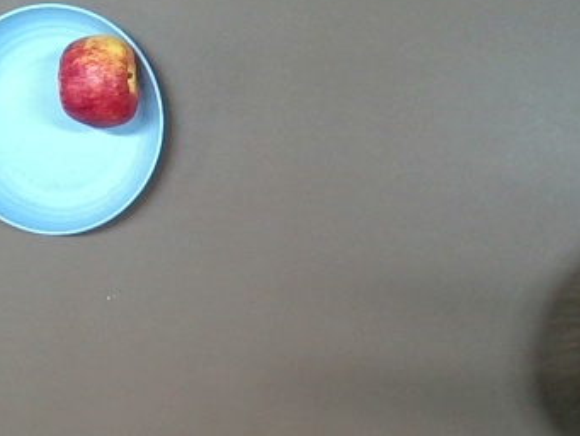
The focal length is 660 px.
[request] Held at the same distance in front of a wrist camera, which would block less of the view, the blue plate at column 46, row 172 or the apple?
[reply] the apple
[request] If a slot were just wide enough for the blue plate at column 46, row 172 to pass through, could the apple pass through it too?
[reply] yes
